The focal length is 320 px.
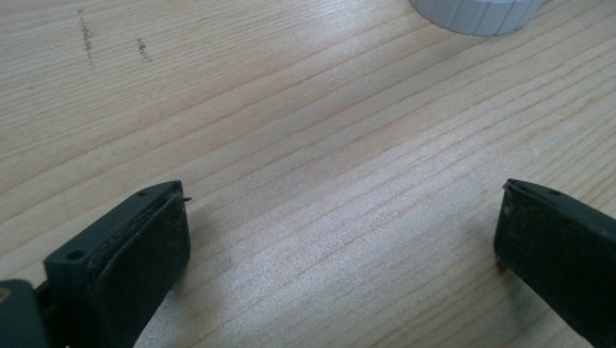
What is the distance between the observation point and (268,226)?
0.10 m

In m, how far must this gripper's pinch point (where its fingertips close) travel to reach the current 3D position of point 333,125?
0.02

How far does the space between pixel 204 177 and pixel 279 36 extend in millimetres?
72

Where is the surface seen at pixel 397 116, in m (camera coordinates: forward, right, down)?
(0.117, 0.034, -0.021)

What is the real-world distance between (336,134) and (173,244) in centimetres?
6.5

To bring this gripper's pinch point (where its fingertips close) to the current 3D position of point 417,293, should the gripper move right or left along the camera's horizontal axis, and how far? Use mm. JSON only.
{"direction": "right", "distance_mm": 21}

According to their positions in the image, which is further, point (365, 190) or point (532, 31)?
point (532, 31)

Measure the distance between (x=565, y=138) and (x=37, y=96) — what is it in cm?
20.0

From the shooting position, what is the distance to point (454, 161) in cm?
10.8

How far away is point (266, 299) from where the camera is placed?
89mm

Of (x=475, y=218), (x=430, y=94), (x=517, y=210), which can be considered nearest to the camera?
(x=517, y=210)

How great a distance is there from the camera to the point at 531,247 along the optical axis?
0.244ft

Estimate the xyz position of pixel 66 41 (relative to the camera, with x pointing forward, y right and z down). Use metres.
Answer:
(0.136, -0.105, -0.058)

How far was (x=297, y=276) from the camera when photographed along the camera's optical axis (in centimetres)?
9.2

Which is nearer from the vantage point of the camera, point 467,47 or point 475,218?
point 475,218

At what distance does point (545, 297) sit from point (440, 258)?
1.05 inches

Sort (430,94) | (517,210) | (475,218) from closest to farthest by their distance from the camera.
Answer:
(517,210) < (475,218) < (430,94)

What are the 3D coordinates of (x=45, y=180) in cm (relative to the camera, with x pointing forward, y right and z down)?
(10.6, -8.9, 0.2)

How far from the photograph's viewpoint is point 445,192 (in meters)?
0.10

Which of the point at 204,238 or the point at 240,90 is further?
the point at 240,90

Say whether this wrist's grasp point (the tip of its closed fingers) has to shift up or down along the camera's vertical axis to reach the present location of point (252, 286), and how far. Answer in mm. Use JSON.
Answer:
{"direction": "down", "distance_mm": 26}

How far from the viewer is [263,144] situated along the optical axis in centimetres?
11.2

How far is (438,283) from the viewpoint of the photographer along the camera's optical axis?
0.09 meters

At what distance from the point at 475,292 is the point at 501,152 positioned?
0.05 metres

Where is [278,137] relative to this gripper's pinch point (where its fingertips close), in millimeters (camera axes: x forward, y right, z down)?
(1, -21, -20)

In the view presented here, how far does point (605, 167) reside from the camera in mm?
107

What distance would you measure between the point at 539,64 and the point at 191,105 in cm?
14.2
